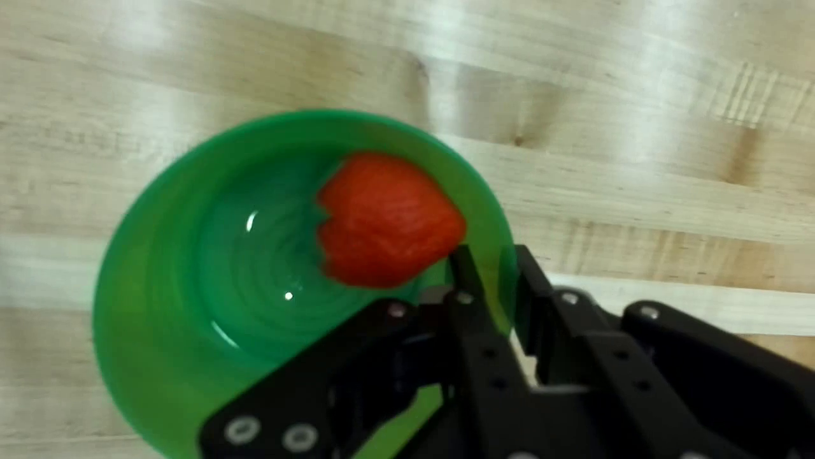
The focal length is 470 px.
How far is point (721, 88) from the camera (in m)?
0.204
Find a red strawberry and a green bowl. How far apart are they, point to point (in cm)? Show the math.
Red strawberry: at (388, 220), depth ≈ 14.1 cm
Green bowl: at (153, 331), depth ≈ 14.5 cm
Difference across the image ≈ 8.1 cm
Depth difference = 14.5 - 14.1 = 0.4 cm
Distance = √(difference across the image² + depth difference²) = √(8.1² + 0.4²) = 8.1 cm
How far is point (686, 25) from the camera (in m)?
0.190
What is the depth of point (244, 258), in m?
0.166
